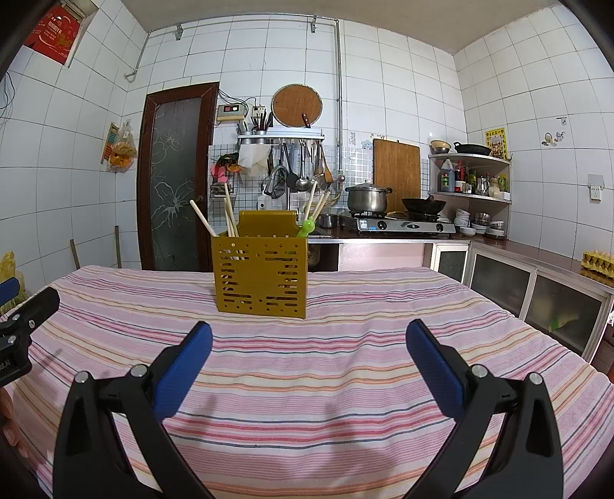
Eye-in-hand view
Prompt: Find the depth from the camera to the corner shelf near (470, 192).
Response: 4.9 feet.

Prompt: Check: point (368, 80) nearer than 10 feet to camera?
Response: Yes.

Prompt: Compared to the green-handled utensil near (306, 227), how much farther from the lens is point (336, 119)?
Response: 4.0 feet.

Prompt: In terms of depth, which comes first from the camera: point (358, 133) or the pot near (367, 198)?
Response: The pot near (367, 198).

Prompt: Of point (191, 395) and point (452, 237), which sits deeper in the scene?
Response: Point (452, 237).

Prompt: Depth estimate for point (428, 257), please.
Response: 4.2 feet.

